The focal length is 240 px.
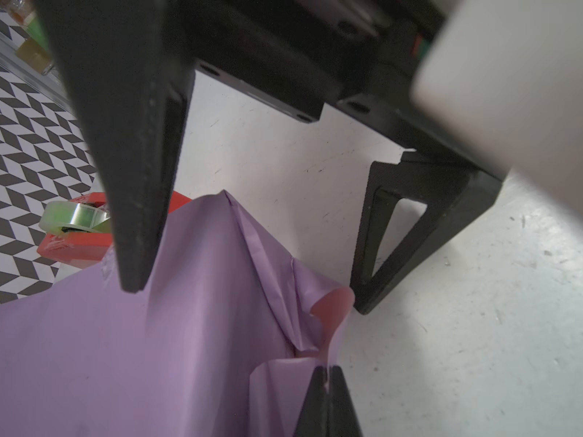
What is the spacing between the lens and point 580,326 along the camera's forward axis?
0.087 m

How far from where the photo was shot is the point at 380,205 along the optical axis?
11.9cm

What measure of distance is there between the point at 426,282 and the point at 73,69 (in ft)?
0.484

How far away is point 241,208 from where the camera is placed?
137 mm

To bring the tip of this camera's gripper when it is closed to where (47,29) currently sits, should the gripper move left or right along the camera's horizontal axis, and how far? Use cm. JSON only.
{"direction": "left", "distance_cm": 4.7}

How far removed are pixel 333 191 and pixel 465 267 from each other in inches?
3.90

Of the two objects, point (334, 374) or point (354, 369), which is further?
point (354, 369)

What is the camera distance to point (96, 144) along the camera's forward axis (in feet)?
0.195

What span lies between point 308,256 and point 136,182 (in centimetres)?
12.4

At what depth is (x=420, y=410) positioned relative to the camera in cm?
10.4

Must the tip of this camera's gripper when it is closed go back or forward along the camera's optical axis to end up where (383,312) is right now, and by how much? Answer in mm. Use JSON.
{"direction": "forward", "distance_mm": 39}

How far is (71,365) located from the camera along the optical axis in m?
0.122

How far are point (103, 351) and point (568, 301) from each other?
0.205m

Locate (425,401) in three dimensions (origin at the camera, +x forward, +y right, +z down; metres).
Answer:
(0.104, 0.062, 0.080)

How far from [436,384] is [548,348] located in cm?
4.8

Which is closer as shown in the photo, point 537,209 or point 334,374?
point 334,374

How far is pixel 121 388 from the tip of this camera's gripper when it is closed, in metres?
0.077

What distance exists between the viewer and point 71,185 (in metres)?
0.534

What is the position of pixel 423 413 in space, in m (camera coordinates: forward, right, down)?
(0.103, 0.061, 0.084)

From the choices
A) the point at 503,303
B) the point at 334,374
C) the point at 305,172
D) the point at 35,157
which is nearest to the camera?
the point at 334,374

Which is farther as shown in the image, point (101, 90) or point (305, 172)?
point (305, 172)

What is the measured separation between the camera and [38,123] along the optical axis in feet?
1.796

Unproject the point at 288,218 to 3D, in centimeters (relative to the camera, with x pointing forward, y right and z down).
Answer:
(20.1, -0.1, 0.1)

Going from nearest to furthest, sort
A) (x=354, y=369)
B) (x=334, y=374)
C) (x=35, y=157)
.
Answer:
(x=334, y=374) → (x=354, y=369) → (x=35, y=157)

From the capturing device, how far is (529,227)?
0.363 ft

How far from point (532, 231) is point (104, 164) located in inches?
6.73

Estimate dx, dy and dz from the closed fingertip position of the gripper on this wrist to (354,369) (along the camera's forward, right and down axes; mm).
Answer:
(35, 26, 21)
